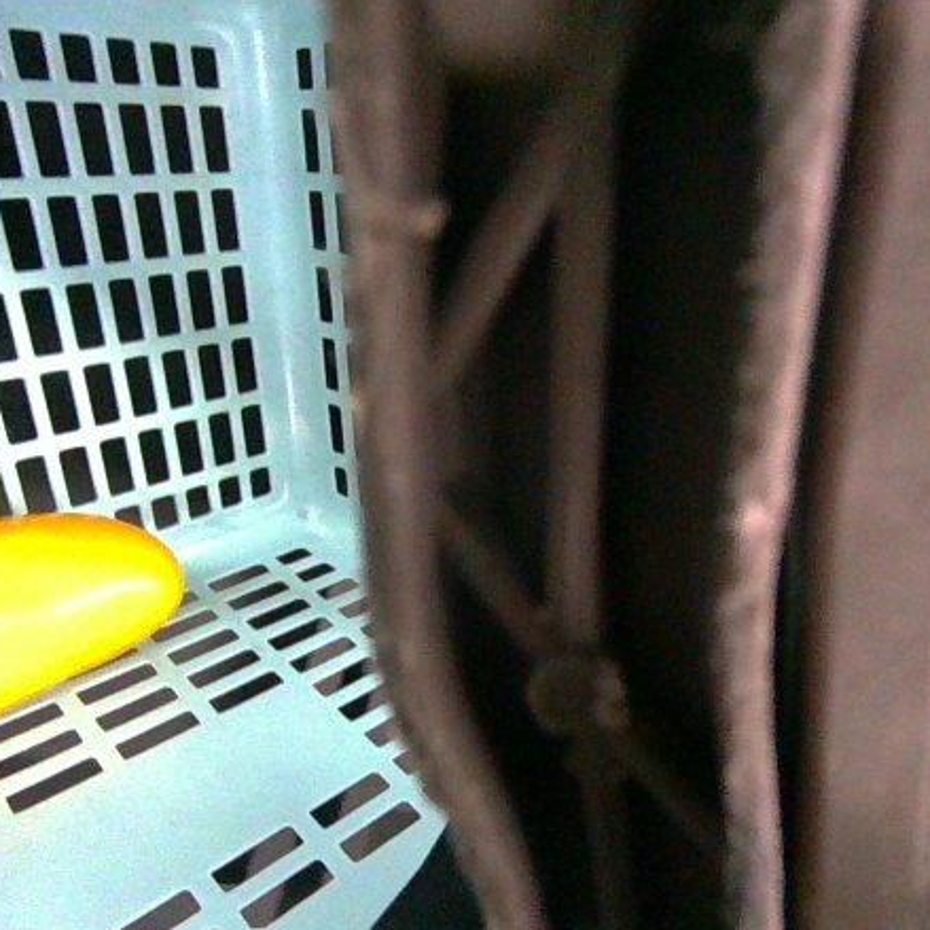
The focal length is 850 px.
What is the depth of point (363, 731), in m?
0.261
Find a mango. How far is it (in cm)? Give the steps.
Pixel: (11, 623)
Edges: (13, 517), (40, 693)
Apparent span = √((40 - 13)² + (693 - 517)²) = 178 px
Physical span ≈ 5.5 cm
Depth = focal length × physical span / apparent span = 850 × 5.5 / 178 = 26.3 cm
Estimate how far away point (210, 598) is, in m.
0.313
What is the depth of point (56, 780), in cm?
24.1
